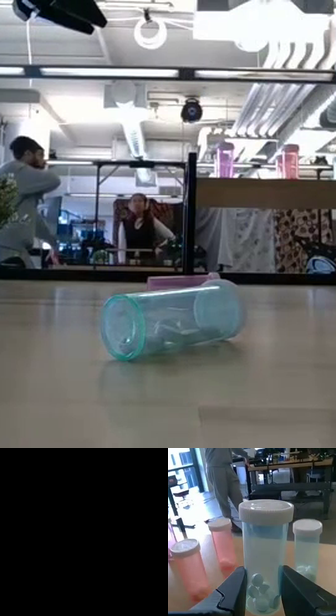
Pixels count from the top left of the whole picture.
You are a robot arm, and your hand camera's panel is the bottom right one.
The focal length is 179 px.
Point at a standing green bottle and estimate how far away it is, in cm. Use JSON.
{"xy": [308, 551], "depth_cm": 17.2}
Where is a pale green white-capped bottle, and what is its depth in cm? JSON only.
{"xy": [265, 554], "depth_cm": 9.4}
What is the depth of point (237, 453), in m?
2.687
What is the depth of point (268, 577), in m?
0.099
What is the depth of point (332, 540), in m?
2.279
